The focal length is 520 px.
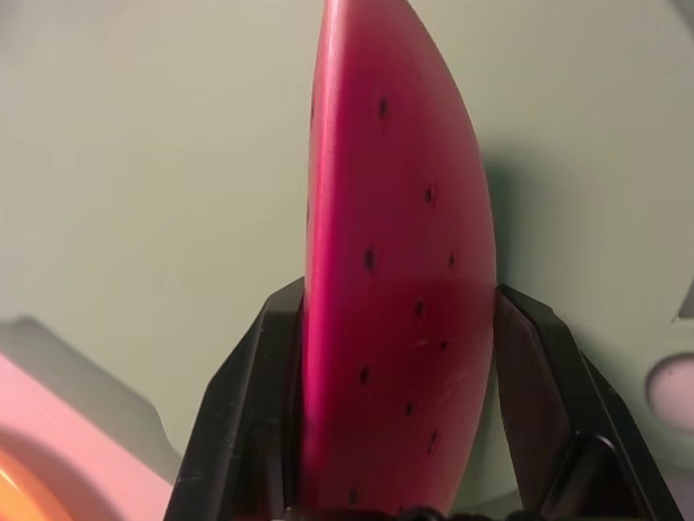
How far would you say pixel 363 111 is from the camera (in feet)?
0.253

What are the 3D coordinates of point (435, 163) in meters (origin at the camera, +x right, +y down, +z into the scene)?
(0.016, -0.017, 0.091)

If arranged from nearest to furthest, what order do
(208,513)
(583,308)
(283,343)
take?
(208,513), (283,343), (583,308)

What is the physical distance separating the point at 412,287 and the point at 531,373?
29 mm

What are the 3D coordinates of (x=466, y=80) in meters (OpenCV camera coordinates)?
(0.032, -0.048, 0.137)

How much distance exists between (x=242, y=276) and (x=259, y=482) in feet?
0.295

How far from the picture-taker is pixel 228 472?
7.1 cm

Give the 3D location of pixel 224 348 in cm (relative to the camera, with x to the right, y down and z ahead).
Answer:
(-3.9, 2.8, 16.6)

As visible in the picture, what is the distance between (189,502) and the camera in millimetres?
68

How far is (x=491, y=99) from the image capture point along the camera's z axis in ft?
0.442

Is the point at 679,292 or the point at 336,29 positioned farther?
the point at 679,292

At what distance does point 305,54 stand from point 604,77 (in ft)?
0.256

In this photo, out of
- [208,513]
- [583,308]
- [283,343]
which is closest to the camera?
[208,513]

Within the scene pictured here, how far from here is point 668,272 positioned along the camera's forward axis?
0.394ft

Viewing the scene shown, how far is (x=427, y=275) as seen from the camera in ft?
0.302

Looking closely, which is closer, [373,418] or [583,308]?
[373,418]

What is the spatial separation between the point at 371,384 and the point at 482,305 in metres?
0.037

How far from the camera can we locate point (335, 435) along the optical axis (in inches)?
3.12

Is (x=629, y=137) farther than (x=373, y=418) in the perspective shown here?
Yes

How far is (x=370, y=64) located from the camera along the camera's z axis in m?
0.078

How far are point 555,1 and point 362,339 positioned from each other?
0.101 meters

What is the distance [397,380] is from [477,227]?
3.6 cm

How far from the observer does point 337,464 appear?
0.081 m
